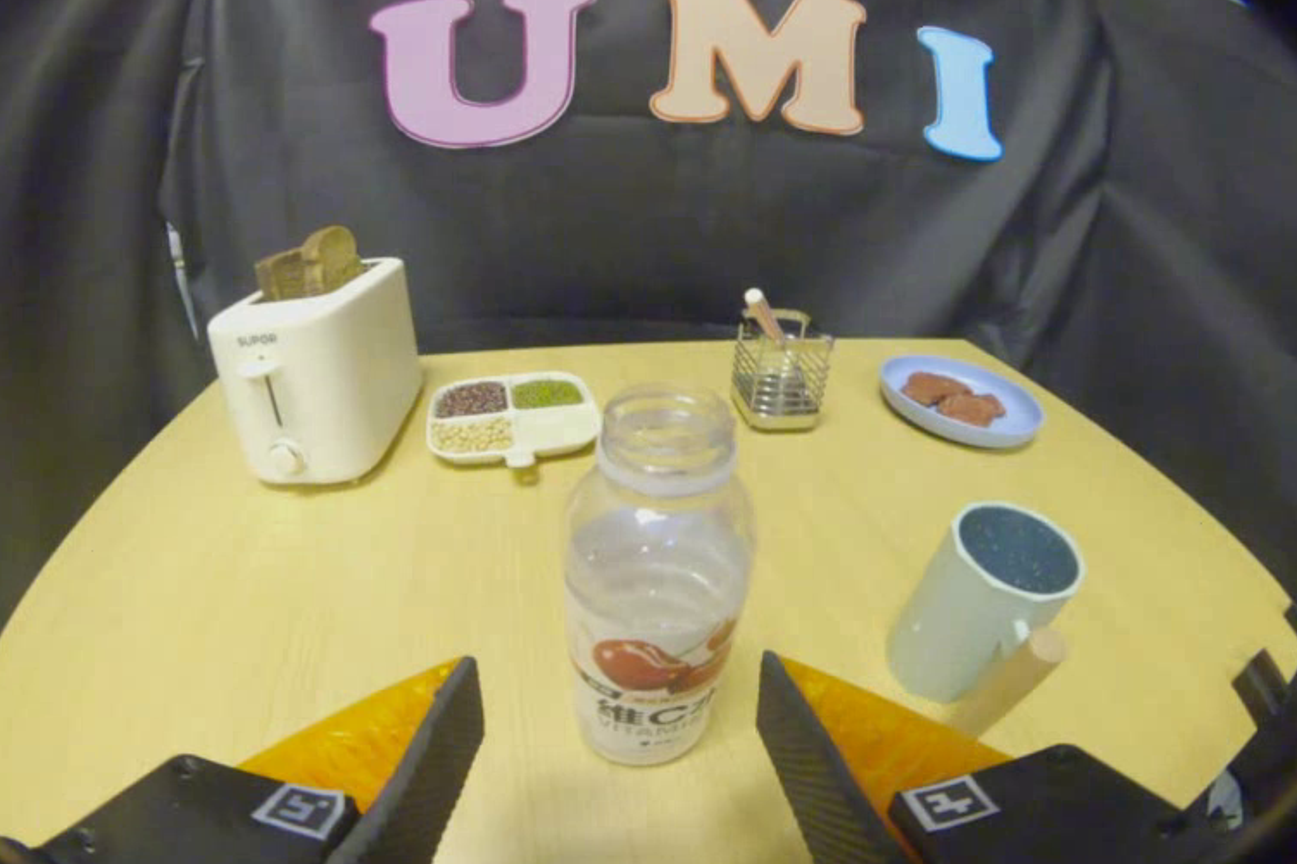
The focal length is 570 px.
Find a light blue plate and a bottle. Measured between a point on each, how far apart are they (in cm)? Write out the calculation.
Light blue plate: at (1006, 433), depth ~ 48.0 cm
Bottle: at (661, 525), depth ~ 14.7 cm
Difference across the image ~ 36.7 cm
Depth difference = 48.0 - 14.7 = 33.3 cm
Total distance = sqrt(difference across the image**2 + depth difference**2) = sqrt(36.7**2 + 33.3**2) = 49.6 cm
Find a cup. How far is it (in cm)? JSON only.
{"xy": [1006, 568], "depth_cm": 26.2}
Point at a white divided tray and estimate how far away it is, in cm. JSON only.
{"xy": [545, 430], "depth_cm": 46.5}
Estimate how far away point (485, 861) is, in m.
0.167
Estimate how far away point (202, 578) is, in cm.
29.6
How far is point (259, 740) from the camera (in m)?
0.200
